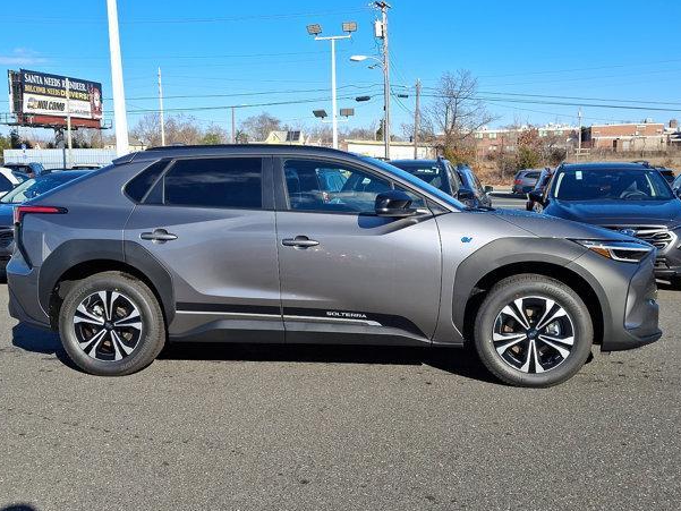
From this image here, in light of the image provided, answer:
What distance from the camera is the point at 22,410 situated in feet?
13.6

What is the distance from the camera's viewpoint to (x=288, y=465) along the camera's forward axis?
339cm

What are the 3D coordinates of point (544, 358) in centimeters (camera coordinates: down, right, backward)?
(76, 150, -451)

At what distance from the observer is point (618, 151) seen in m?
63.9

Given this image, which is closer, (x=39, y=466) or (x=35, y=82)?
(x=39, y=466)

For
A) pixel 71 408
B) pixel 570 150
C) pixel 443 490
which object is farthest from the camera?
pixel 570 150

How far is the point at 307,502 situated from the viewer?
3.02 m

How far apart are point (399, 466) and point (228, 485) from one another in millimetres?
928

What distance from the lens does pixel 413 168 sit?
10683 millimetres

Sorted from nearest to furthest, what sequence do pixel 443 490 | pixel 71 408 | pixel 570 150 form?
pixel 443 490, pixel 71 408, pixel 570 150

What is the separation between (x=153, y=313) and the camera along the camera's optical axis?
4706 millimetres

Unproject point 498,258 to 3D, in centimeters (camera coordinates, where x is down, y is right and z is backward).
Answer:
(2, 112, -436)

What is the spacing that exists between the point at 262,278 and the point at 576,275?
2.29 metres

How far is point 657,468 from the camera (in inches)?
131

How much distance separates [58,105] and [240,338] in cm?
6353

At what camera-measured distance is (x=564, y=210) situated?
7.84 m

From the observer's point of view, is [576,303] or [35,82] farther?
[35,82]

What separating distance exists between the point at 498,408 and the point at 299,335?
151 centimetres

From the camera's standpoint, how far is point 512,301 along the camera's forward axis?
443 centimetres

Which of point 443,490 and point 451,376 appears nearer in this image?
point 443,490

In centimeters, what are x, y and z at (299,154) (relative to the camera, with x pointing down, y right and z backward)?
(-79, -32, -476)

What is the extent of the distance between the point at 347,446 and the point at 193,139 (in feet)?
218

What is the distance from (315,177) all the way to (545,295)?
6.24ft
